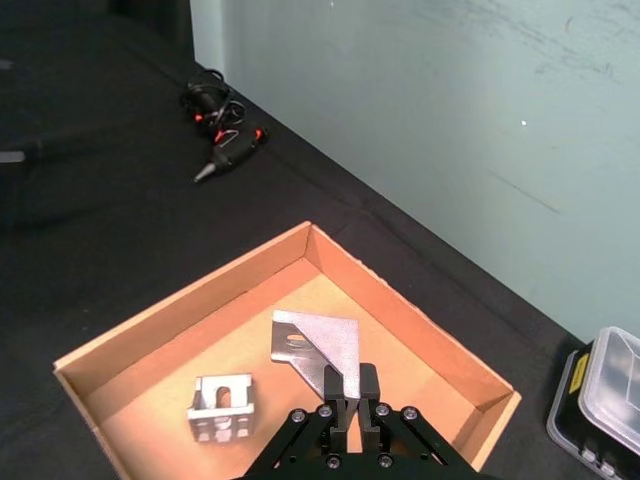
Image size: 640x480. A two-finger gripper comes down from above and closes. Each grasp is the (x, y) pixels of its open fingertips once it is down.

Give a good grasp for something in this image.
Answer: [[147, 449], [288, 415]]

